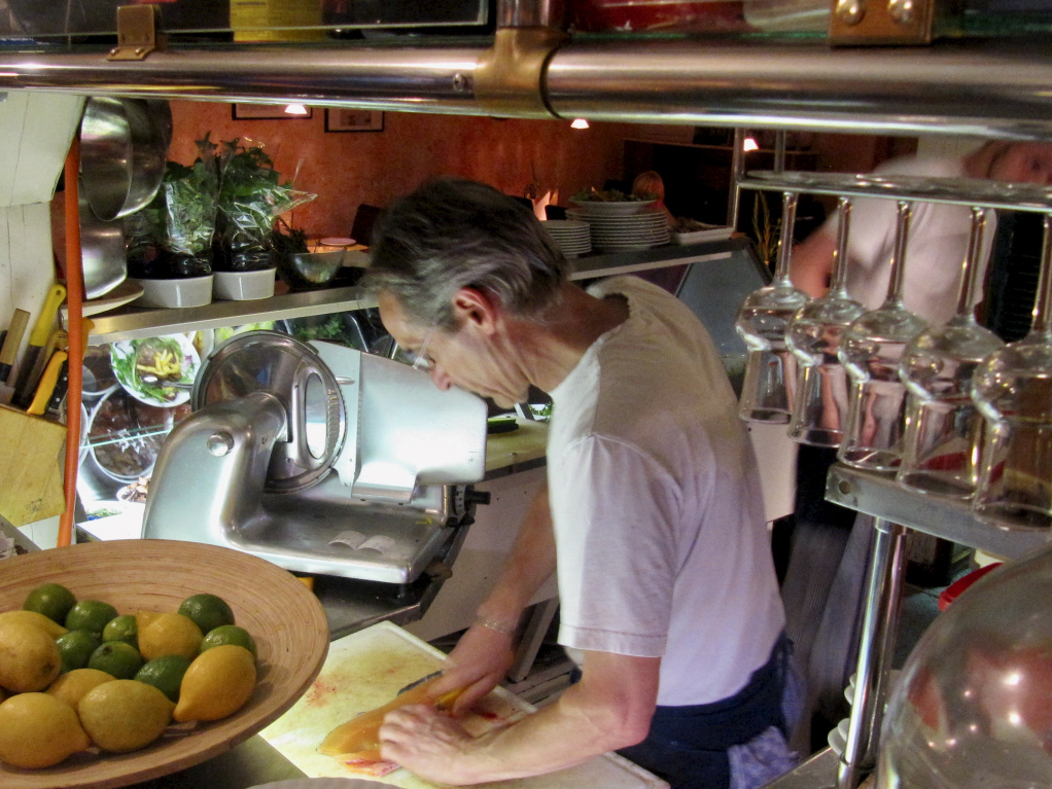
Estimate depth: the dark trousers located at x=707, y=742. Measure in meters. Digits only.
1.779

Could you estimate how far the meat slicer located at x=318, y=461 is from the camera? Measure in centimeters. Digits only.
227.2

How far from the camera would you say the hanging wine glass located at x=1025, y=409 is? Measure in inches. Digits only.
34.4

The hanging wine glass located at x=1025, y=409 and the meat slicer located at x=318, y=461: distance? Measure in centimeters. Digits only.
151.0

